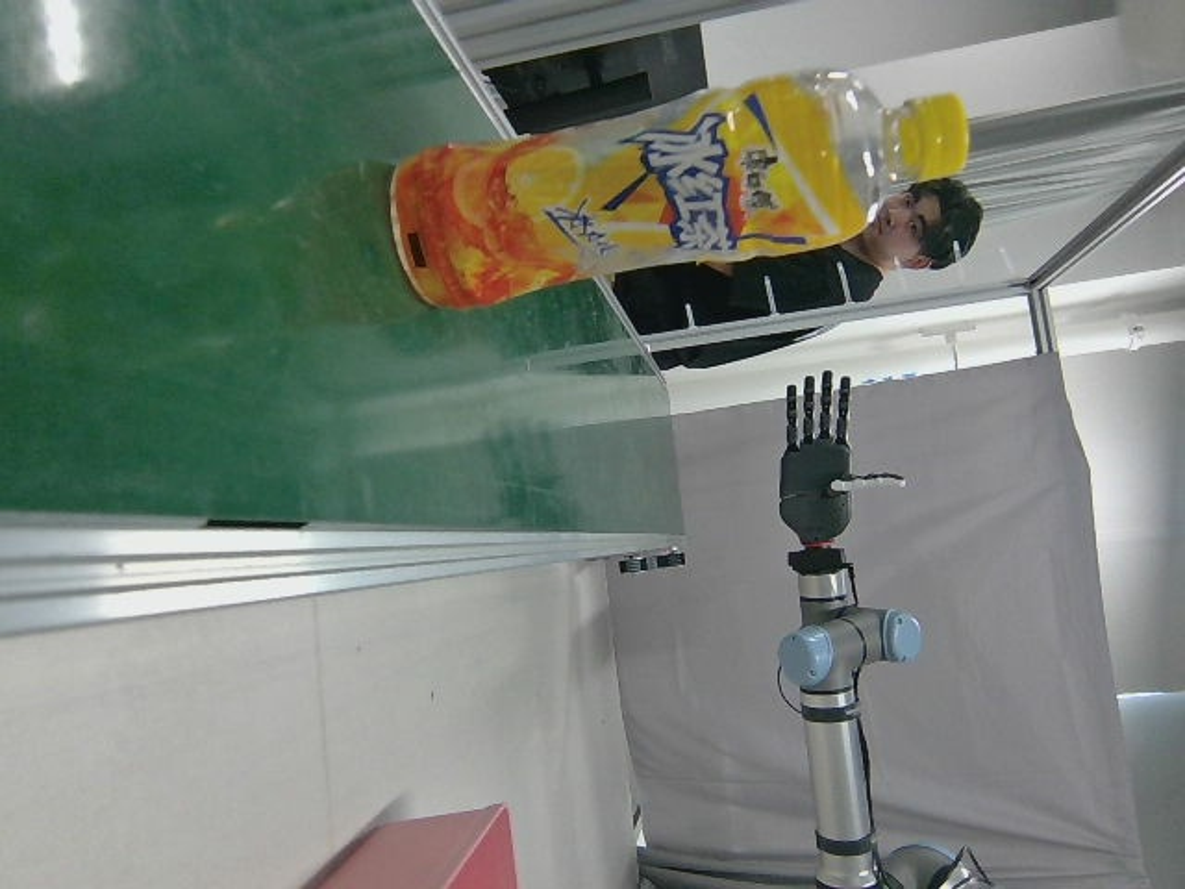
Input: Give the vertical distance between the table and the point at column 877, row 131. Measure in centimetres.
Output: 18.4 centimeters
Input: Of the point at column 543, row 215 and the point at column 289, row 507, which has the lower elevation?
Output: the point at column 289, row 507
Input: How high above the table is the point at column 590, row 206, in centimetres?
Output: 7.7 centimeters
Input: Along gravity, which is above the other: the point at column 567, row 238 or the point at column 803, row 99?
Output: the point at column 803, row 99
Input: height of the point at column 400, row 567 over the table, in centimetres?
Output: 0.0 centimeters
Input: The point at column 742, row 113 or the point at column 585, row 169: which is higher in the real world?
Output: the point at column 742, row 113
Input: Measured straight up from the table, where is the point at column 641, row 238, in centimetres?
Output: 9.4 centimeters
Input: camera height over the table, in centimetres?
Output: 12.2 centimeters
